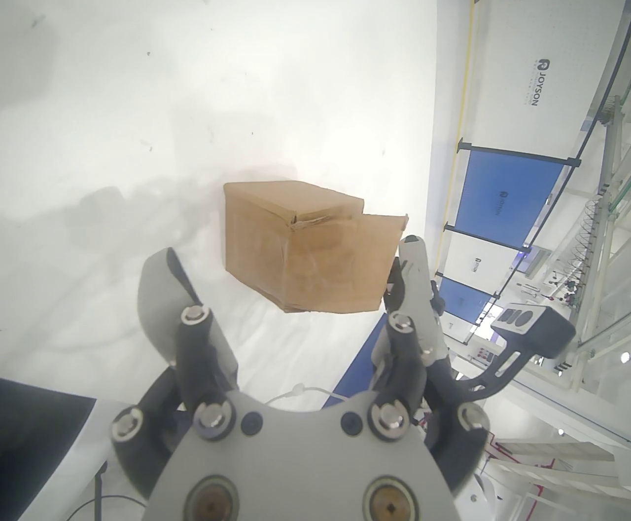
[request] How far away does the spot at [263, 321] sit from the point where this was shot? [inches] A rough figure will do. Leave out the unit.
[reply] 11
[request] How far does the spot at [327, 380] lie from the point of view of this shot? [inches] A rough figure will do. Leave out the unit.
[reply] 21
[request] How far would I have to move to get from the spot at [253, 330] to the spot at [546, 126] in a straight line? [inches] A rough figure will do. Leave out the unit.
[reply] 128
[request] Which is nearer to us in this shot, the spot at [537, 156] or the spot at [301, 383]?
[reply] spot at [301, 383]
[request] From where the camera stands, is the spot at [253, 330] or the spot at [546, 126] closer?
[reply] spot at [253, 330]
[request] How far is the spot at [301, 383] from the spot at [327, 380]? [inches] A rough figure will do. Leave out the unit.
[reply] 5
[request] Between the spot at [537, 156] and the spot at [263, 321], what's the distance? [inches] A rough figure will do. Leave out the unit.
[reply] 131
